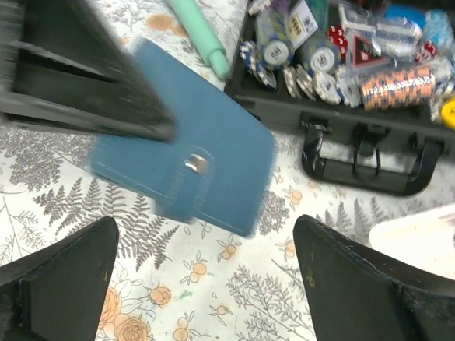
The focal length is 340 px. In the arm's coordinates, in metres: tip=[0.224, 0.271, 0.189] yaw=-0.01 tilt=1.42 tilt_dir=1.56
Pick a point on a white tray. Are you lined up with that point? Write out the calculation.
White tray: at (413, 238)
Spot straight below the gripper: (206, 306)
Gap right in the picture ≈ 0.209 m
Gap up in the picture ≈ 0.065 m
Picture right, in the arm's axes = (cos(yaw), sin(yaw)) = (cos(-0.01), sin(-0.01)) = (1.000, -0.010)
Picture up, in the arm's axes = (-sin(yaw), cos(yaw)) = (0.010, 1.000)
Move = gap right · picture right + gap up · picture up = 0.209 · (1.000, -0.010) + 0.065 · (0.010, 1.000) = (0.210, 0.063) m
New position = tip + move = (0.224, 0.271) + (0.210, 0.063) = (0.434, 0.334) m
Distance to move = √(0.210² + 0.063²) = 0.219 m
Lined up (within 0.02 m)? 0.219 ≥ 0.02, so no
